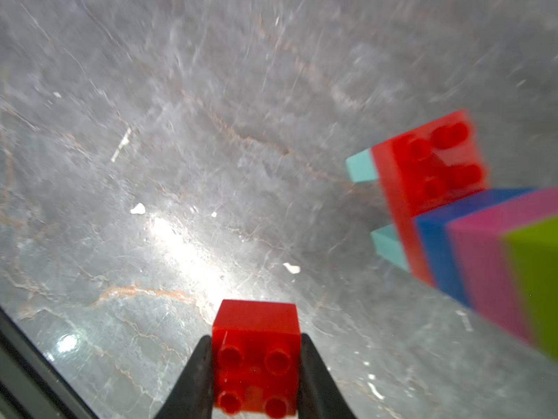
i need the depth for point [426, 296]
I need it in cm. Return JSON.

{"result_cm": 16.7}

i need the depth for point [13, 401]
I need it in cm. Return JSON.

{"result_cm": 16.6}

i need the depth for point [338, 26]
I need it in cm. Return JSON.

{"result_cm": 15.4}

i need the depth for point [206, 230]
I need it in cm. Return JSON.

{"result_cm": 16.1}

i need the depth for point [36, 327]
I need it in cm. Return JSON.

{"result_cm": 16.4}

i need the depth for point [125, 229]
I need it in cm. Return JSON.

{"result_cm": 16.0}

